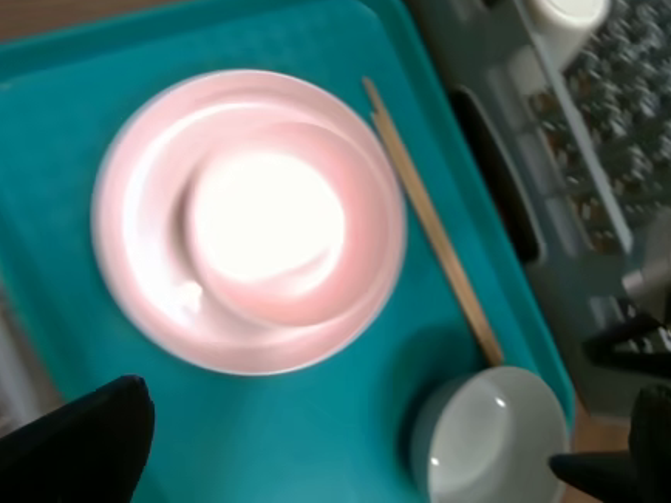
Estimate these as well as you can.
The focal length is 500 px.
### If I flick the white bowl near <490, 431> sideways toward whichever left-or-right border of the image is farthest, does it go right or left?
Left

### The white bowl near <490, 431> sits toward which compass direction, east or west, if this photo was taken with the camera level and looking south?
West

